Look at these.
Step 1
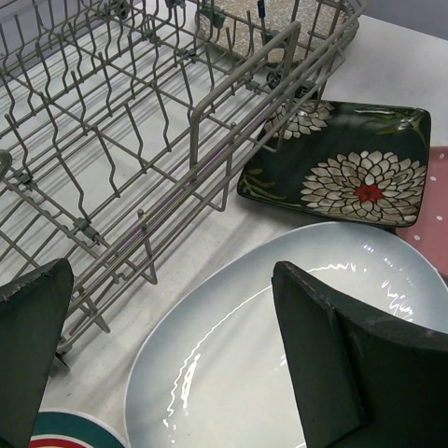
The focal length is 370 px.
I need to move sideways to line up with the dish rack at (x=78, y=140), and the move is 14 centimeters to the left.
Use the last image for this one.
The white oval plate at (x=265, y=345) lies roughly 23 centimeters from the fingertips.
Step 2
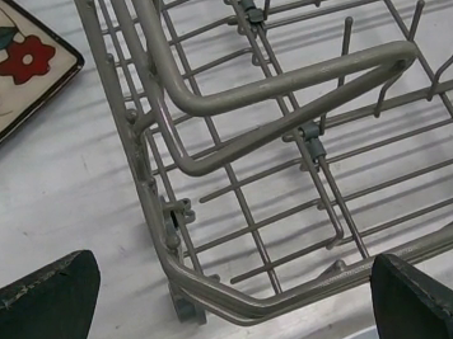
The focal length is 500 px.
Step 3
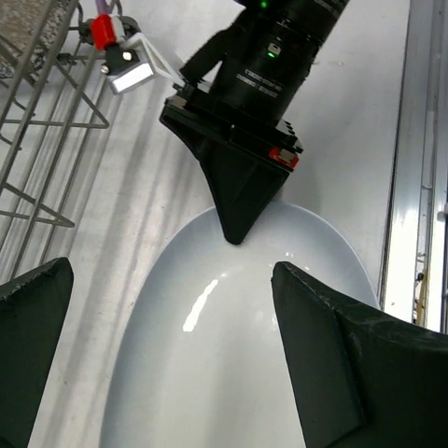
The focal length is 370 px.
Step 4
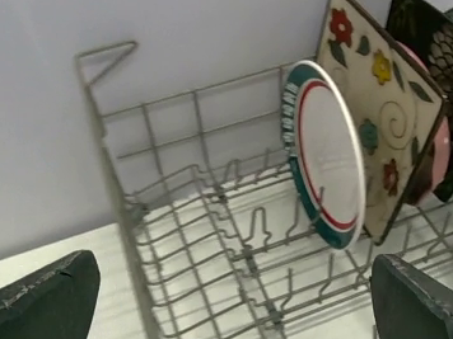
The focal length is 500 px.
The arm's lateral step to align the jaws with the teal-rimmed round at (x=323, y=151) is 8 centimeters to the right.
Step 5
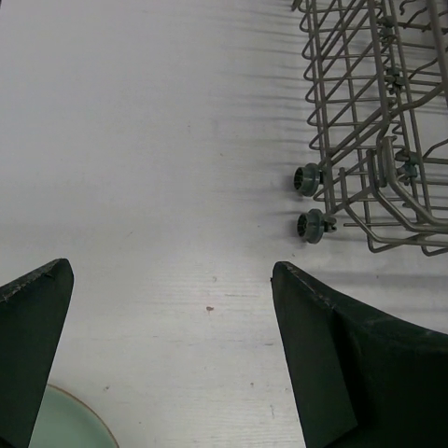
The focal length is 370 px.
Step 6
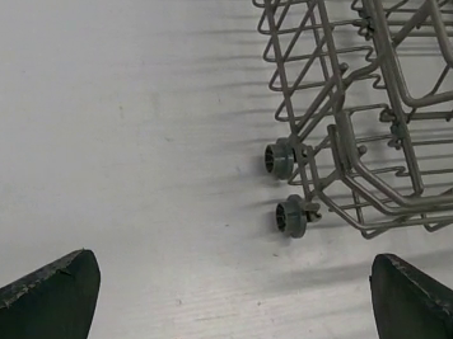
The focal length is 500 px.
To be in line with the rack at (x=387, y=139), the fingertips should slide 13 centimeters to the right.
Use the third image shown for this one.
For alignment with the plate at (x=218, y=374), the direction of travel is right.
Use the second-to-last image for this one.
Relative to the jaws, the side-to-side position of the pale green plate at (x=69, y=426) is 9 centimeters to the left.
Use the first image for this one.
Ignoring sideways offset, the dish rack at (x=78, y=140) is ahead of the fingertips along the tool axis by 32 centimeters.
